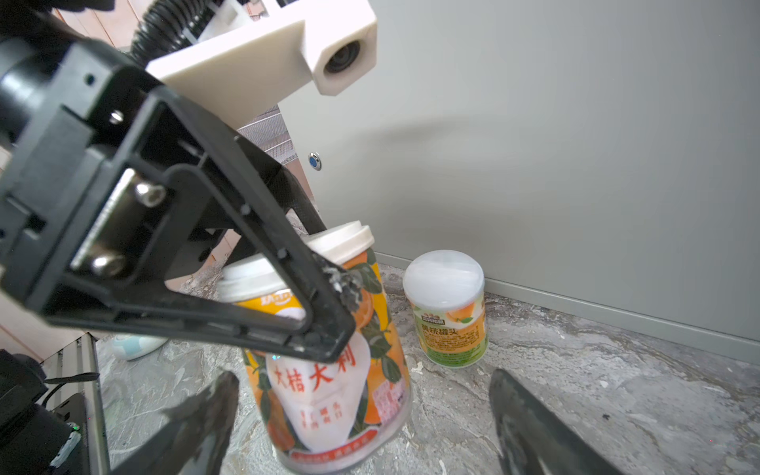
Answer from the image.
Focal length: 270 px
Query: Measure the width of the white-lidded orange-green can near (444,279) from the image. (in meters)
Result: 0.06
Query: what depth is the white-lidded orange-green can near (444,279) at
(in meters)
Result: 0.25
